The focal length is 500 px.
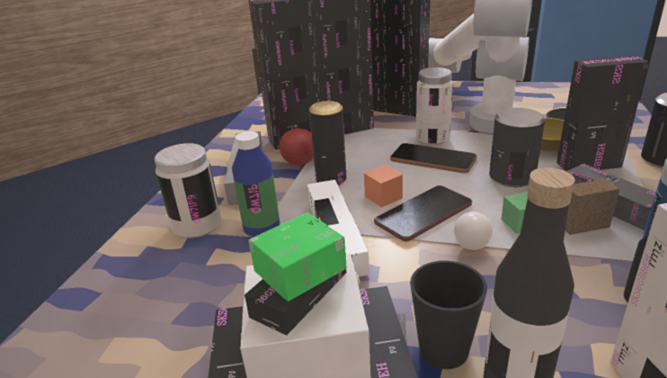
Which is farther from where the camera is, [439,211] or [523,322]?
[439,211]

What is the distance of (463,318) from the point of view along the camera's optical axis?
1.476 ft

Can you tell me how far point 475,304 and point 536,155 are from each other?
40.1cm

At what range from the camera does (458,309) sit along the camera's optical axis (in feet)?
1.456

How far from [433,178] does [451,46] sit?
375mm

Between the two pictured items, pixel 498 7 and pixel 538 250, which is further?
pixel 498 7

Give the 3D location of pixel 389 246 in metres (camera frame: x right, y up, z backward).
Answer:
(0.078, -0.078, -0.681)

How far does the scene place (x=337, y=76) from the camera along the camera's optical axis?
3.125 ft

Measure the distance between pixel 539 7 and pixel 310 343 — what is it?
2597 mm

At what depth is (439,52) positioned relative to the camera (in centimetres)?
115.9

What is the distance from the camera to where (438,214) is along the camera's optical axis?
72.2 cm

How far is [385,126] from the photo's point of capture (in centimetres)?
104.6

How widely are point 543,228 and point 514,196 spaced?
0.349 meters

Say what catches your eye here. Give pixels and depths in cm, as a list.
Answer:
- cup [447,325]: 45.6 cm
- can [328,141]: 78.5 cm
- box [600,112]: 76.8 cm

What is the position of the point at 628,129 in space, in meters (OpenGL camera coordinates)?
(0.474, 0.096, -0.787)

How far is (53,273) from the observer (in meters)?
2.043

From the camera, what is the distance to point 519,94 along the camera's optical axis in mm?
1159

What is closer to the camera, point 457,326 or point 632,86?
point 457,326
